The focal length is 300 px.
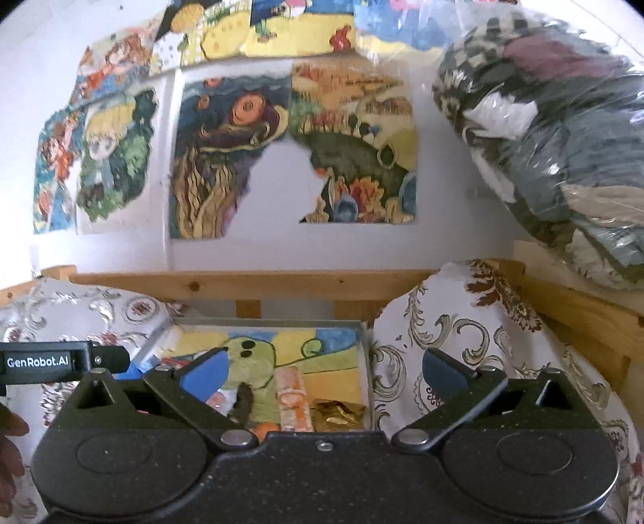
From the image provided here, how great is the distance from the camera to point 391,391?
372 mm

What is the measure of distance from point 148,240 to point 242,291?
274 millimetres

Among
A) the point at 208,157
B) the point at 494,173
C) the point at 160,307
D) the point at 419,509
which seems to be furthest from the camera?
the point at 208,157

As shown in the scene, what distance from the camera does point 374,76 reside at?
0.547 meters

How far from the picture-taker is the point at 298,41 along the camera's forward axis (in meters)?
0.521

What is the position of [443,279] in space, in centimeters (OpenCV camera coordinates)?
(18.5, 0.3, 44.7)

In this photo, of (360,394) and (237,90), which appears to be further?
(237,90)

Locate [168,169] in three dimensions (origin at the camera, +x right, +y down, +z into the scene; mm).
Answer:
(-350, -241, 574)

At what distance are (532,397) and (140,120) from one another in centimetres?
81.0

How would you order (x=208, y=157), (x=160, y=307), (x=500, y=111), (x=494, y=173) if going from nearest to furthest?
1. (x=500, y=111)
2. (x=494, y=173)
3. (x=160, y=307)
4. (x=208, y=157)

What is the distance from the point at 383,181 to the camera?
0.590 meters

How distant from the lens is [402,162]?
58.2 cm

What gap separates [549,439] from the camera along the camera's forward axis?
45 millimetres

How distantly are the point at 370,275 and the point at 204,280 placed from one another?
1.046 ft

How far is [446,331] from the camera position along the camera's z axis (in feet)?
1.213

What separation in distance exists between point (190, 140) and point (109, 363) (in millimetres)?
567

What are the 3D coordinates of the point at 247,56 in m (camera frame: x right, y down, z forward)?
(-0.176, -0.502, 0.530)

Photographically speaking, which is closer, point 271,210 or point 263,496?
point 263,496

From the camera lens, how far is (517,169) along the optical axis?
13.62 inches

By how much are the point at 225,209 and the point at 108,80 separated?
1.783 ft

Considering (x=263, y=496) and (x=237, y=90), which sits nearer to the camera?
(x=263, y=496)

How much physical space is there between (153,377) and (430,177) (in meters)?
0.628

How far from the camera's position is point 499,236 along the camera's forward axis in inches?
23.78
